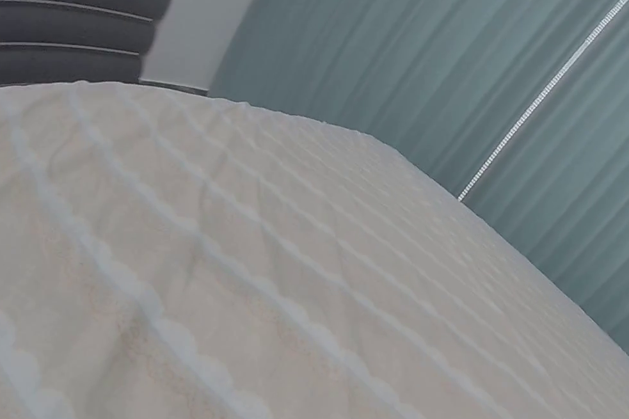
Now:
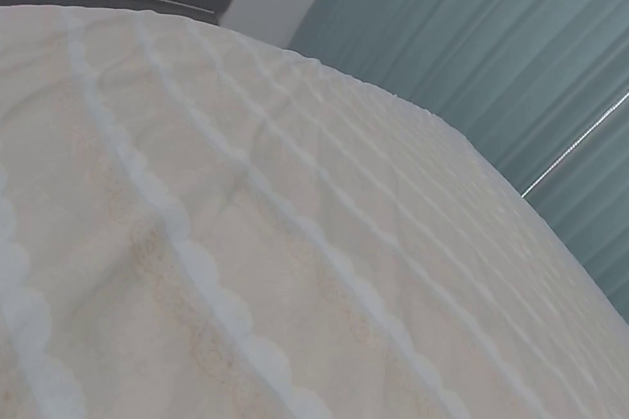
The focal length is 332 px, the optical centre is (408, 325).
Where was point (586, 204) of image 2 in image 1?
[521, 196]
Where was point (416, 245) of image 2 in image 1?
[360, 277]
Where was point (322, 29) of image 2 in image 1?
[246, 57]
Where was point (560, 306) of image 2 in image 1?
[503, 303]
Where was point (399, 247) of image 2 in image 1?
[345, 283]
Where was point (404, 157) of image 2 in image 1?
[339, 189]
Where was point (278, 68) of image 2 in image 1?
[209, 120]
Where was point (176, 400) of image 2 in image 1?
out of view
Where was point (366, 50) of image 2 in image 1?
[290, 74]
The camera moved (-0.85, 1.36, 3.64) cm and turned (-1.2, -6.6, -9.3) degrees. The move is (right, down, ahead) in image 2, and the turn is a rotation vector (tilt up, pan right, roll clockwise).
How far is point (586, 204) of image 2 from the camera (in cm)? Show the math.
Match in image 1: (521, 196)
Lens distortion: too large to triangulate
Depth by eye ≈ 127.1 cm
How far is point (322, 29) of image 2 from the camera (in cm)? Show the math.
Match in image 1: (246, 57)
Lens distortion: too large to triangulate
Depth by eye ≈ 147.4 cm
